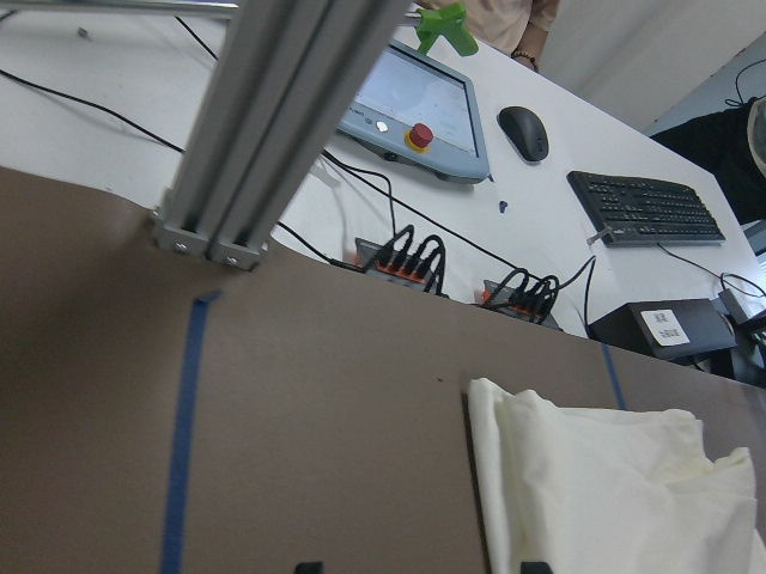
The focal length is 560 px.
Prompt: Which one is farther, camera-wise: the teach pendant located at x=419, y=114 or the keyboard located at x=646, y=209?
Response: keyboard

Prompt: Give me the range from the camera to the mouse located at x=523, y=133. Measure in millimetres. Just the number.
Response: 904

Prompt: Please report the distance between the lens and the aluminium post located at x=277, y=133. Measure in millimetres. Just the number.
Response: 290

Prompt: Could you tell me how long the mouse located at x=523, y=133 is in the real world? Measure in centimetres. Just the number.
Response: 10.5

